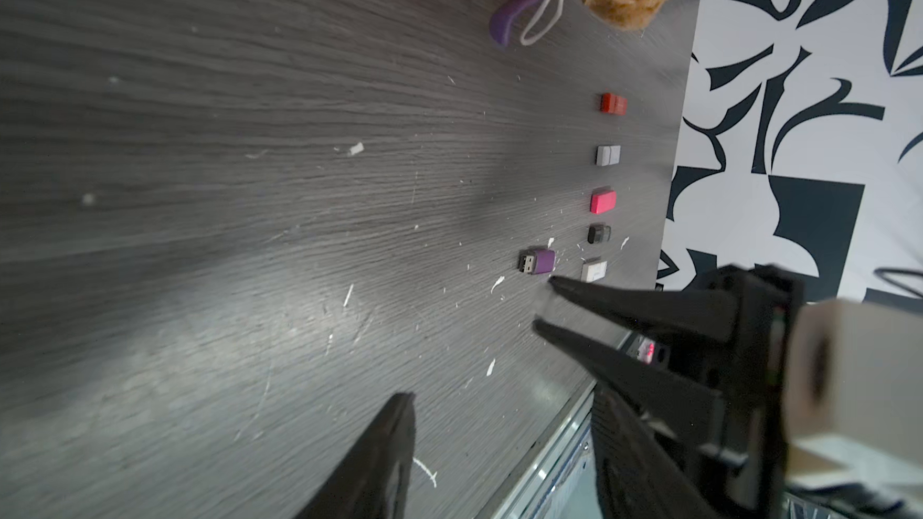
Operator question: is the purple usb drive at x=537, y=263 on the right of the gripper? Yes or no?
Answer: Yes.
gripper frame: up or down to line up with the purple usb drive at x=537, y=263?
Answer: Down.
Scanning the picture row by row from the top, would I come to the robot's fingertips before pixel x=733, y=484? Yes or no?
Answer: Yes.
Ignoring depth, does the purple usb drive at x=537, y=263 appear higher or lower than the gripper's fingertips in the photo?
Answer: Higher.
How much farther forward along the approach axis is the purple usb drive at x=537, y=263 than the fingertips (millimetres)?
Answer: 162 mm.
